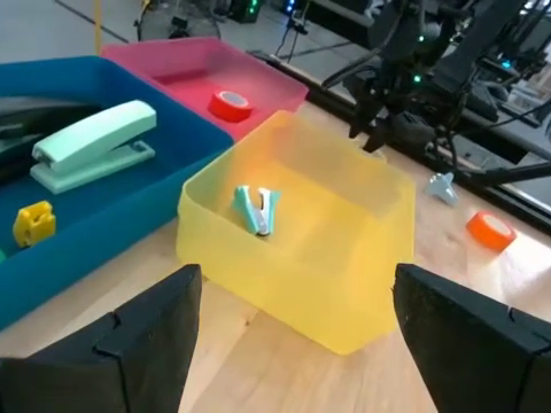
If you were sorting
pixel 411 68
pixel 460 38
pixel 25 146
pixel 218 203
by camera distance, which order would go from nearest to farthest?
pixel 25 146
pixel 218 203
pixel 411 68
pixel 460 38

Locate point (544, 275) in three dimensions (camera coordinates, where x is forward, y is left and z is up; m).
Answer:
(0.543, -0.385, -0.100)

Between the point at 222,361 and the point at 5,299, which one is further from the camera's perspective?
the point at 222,361

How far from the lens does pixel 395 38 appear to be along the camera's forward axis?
0.437 m

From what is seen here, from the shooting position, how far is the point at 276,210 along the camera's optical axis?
408 mm

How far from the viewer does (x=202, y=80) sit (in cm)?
60.9

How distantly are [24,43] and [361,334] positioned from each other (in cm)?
285.3

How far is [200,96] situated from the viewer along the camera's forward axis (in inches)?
22.09

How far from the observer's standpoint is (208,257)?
28.4 centimetres

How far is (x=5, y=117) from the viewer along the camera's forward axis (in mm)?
271

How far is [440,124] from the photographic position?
0.684 meters

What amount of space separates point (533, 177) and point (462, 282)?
1.142 feet

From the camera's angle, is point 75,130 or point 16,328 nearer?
point 16,328

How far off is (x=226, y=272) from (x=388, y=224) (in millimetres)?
221

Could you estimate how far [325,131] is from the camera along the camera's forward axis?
0.457m

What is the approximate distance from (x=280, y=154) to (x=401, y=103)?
0.186 metres

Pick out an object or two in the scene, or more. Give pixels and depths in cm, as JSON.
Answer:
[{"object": "green stapler", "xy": [96, 145], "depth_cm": 31.5}]

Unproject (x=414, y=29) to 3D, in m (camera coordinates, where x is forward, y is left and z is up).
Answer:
(0.425, -0.156, 0.199)
